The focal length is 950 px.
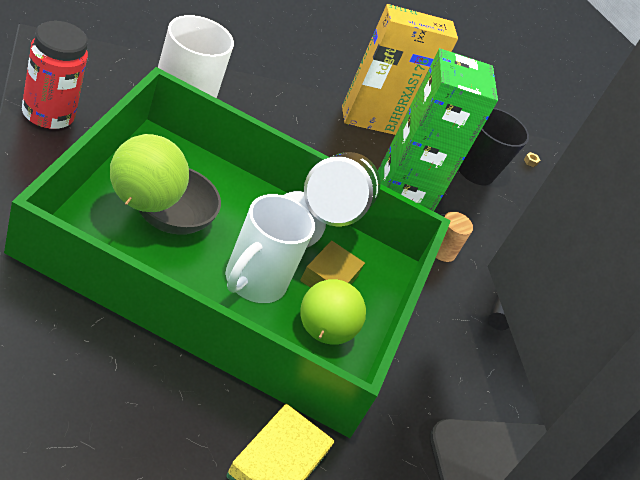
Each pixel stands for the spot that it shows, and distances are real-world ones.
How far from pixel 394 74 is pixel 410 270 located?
0.28 metres

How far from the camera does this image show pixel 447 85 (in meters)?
1.08

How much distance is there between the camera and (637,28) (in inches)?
155.17

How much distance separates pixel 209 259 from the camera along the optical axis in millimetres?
1056

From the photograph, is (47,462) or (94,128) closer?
(47,462)

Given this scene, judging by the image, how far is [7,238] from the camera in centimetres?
95.6

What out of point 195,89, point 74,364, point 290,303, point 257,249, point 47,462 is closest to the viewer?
point 47,462

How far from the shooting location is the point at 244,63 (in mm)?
2942

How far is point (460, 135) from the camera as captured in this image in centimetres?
112.8

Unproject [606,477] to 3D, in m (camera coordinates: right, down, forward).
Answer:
(0.253, 0.210, 0.839)

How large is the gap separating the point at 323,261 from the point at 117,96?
35.4 centimetres

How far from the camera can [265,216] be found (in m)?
1.04

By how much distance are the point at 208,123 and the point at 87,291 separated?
293mm

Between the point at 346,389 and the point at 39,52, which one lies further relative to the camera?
the point at 39,52

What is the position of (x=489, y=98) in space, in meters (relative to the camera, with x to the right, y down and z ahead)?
(0.195, -0.162, 1.090)

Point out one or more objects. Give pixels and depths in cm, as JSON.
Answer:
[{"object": "box", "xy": [395, 67], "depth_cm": 126.1}]

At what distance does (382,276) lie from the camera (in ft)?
3.71

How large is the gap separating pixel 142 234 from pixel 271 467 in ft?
1.04
